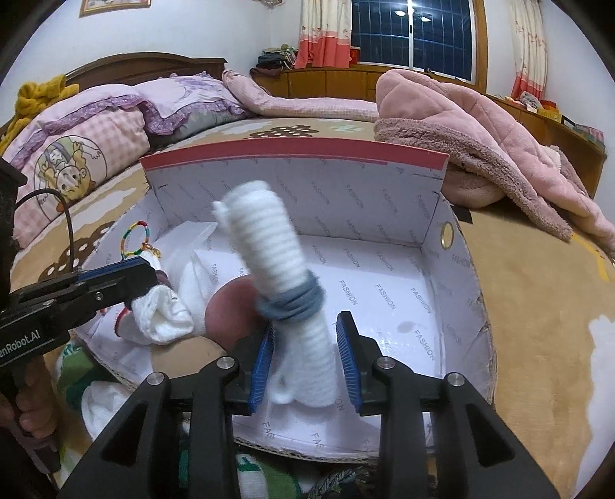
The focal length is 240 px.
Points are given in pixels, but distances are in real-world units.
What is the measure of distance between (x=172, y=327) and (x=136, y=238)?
15.2cm

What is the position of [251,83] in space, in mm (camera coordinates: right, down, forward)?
(-282, -869, 913)

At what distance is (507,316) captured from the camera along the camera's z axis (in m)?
0.130

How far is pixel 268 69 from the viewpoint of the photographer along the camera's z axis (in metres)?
1.760

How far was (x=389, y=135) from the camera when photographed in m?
0.302

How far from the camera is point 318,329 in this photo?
0.092m

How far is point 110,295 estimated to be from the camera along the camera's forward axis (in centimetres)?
9.3

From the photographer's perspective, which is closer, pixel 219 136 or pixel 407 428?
pixel 407 428

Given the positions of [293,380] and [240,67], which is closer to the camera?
[293,380]

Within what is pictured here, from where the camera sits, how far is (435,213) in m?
0.160

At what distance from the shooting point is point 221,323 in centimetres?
10.8

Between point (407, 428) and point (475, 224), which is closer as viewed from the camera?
point (407, 428)

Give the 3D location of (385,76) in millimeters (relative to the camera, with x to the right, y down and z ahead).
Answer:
(142, -336, 323)

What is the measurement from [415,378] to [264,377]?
0.178 feet

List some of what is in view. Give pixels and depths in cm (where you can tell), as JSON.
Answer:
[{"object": "cardboard box", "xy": [442, 269], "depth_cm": 14.4}, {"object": "grey band", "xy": [292, 305]}, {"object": "bed", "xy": [538, 307]}]

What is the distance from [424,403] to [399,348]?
0.068 metres

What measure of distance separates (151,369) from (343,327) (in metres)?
0.126

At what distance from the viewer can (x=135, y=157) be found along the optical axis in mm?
600
